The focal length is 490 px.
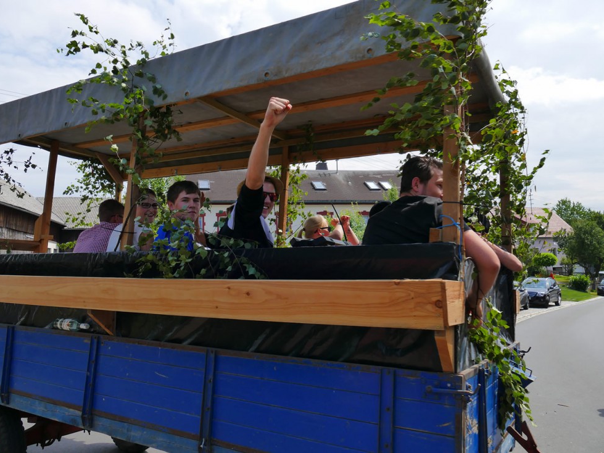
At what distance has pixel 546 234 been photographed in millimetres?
3700

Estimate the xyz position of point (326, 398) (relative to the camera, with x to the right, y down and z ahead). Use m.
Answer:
(0.11, 0.75, 2.15)

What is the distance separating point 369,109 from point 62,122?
7.96ft

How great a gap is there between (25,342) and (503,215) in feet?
11.5

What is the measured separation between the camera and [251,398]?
237 centimetres

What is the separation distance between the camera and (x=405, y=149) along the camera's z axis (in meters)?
4.14

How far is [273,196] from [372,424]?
209 centimetres

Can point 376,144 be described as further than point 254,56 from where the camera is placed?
Yes

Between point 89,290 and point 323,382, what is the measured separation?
58.6 inches

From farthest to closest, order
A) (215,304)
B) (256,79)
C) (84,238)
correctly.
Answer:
(84,238) → (256,79) → (215,304)

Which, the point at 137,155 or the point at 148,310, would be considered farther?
the point at 137,155

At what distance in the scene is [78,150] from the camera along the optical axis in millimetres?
5630

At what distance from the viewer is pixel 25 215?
2496 cm

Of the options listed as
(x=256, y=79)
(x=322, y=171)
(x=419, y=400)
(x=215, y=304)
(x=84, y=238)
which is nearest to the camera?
(x=419, y=400)

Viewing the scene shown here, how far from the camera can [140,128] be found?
10.9ft

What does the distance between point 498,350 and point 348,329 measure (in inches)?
32.1

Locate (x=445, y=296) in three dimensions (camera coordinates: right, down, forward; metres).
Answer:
(0.52, 0.25, 1.76)

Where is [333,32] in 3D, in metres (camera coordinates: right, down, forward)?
(0.16, -0.99, 2.52)

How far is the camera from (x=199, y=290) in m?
2.40

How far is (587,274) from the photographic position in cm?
5113

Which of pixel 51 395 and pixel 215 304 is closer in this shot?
pixel 215 304

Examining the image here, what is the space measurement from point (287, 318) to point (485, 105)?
2562mm

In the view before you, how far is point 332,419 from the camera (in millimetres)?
2114
